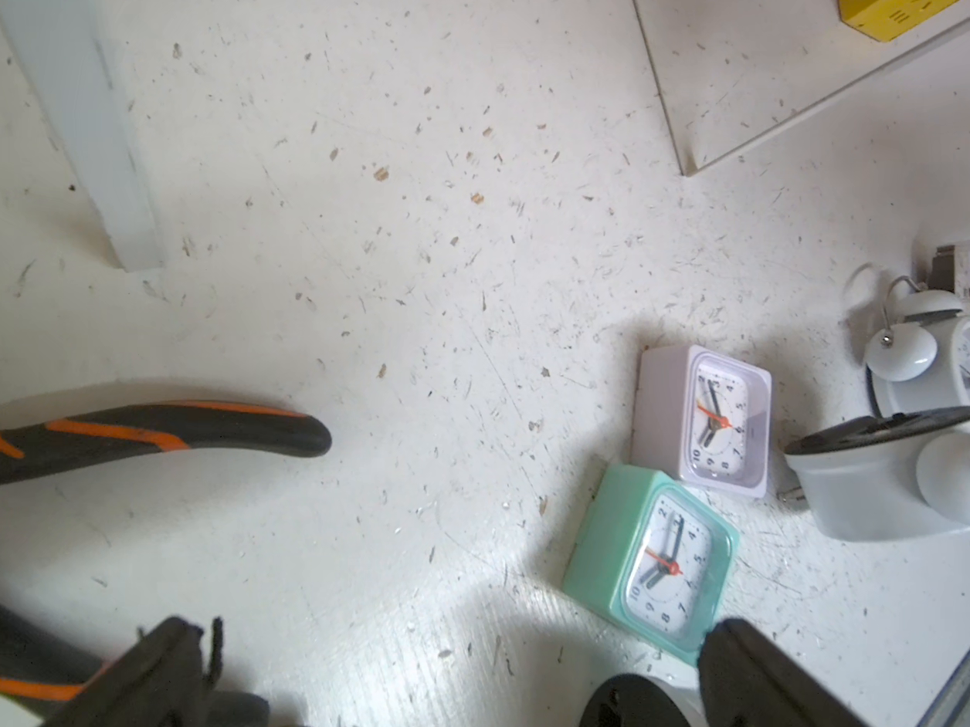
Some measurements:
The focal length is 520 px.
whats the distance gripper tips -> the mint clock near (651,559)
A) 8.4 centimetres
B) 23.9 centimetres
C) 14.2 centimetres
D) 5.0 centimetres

C

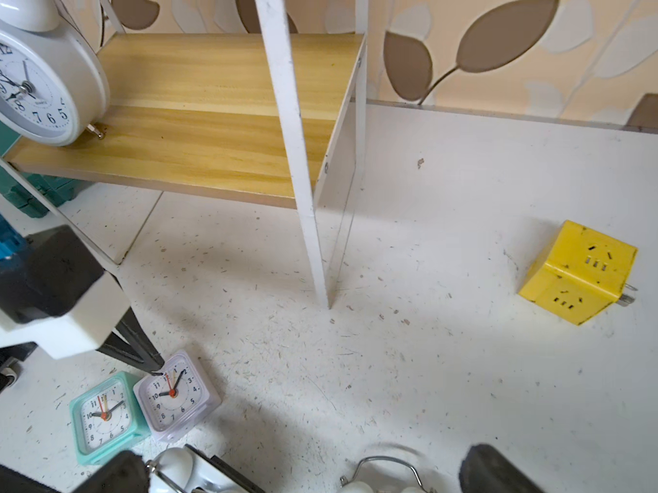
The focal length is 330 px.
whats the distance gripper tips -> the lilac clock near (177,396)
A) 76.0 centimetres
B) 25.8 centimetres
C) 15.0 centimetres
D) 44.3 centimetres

B

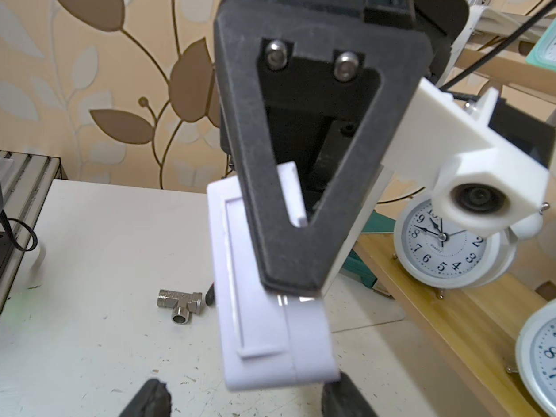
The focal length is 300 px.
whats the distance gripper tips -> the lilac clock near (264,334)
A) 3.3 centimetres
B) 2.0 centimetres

A

